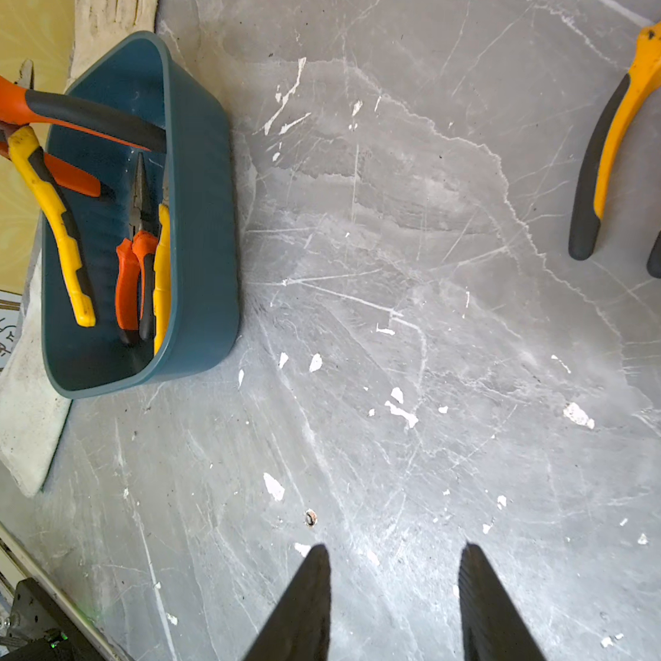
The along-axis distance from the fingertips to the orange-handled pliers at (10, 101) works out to 19cm.
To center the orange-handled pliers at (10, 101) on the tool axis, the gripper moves 21cm left and 10cm up.
